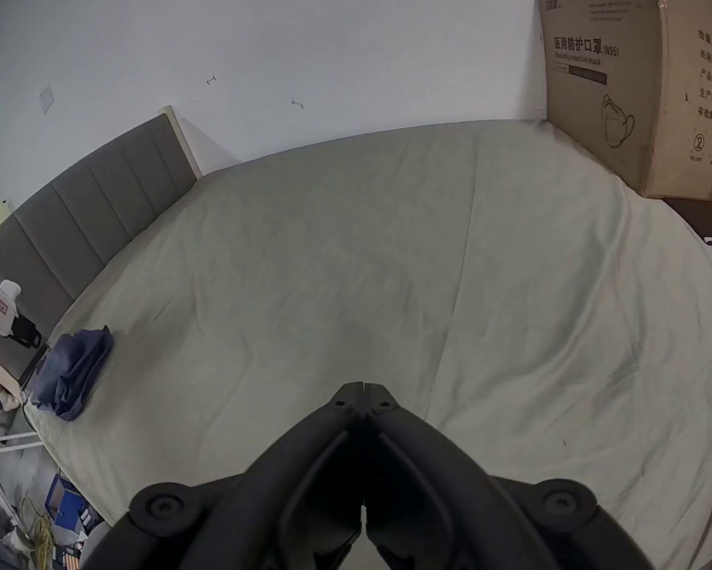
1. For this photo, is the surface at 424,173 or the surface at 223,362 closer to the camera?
The surface at 223,362
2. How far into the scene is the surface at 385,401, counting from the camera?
9.4 cm
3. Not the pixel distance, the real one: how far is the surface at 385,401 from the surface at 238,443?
23.8 cm
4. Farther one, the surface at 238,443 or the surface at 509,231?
The surface at 509,231
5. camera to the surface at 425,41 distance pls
70.0 cm
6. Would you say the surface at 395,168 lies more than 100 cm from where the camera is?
No
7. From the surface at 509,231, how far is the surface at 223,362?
43.6 cm
